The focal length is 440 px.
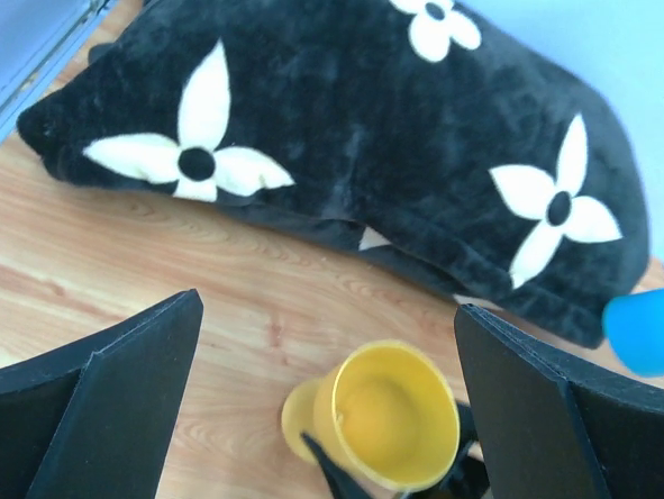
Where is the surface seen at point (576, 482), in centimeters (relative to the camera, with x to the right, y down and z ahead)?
(4.2, 4.0, 7.5)

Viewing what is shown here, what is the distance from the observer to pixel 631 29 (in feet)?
1.90

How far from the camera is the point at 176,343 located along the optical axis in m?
0.13

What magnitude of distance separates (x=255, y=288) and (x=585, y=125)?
38.9cm

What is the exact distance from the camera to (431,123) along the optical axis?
395 mm

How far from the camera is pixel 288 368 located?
45.7 cm

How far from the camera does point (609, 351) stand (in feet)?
2.28

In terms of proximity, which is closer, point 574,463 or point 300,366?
point 574,463

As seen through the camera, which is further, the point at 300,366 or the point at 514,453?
the point at 300,366

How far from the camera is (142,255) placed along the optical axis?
446 mm

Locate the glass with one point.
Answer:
(394, 411)

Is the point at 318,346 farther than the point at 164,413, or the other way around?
the point at 318,346

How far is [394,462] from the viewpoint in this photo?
293 millimetres

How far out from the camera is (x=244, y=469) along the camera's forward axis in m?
0.40

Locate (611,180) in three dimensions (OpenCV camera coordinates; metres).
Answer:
(0.295, -0.073, 0.462)

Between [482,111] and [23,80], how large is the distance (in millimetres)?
515

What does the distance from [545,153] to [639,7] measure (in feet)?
1.02

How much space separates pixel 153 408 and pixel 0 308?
0.35m
